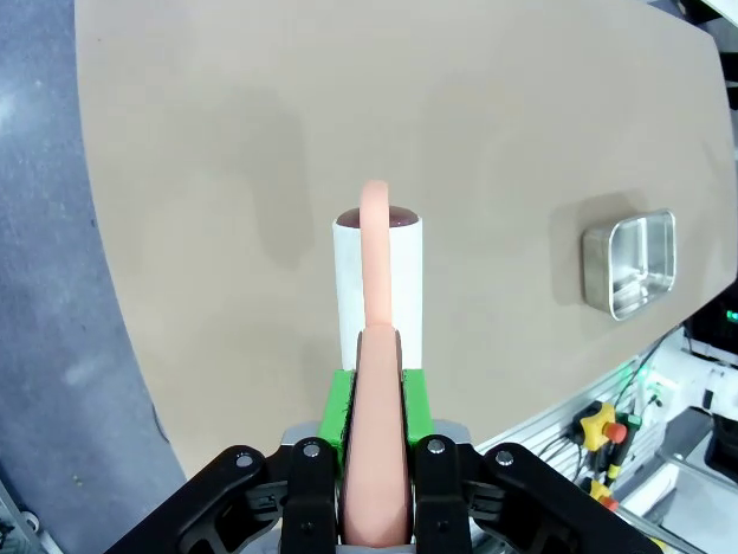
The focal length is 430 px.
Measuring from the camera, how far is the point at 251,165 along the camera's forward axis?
0.349m

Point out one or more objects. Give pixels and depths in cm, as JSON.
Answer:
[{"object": "lint roller", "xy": [379, 288], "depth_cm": 16.9}, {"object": "pan", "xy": [633, 263], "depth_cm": 56.7}]

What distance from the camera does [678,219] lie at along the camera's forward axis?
0.617 meters

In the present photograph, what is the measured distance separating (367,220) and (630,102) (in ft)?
1.924

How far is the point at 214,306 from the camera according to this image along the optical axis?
0.355m

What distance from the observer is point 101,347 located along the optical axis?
105.5 cm

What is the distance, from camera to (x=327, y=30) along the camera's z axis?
0.353 metres

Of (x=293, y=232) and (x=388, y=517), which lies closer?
(x=388, y=517)

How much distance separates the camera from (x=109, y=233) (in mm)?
311

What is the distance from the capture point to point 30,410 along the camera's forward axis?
977 mm

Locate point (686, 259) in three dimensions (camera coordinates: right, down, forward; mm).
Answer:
(591, -34, 648)

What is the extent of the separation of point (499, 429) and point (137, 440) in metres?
1.126

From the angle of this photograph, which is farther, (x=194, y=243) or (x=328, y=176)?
(x=328, y=176)

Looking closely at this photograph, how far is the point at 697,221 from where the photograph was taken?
0.652 m

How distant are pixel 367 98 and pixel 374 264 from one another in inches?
10.42

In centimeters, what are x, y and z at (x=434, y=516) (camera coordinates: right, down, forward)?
(1.4, 5.1, 8.1)

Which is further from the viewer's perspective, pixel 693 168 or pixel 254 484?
pixel 693 168

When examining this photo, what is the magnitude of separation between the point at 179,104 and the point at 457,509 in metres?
0.353
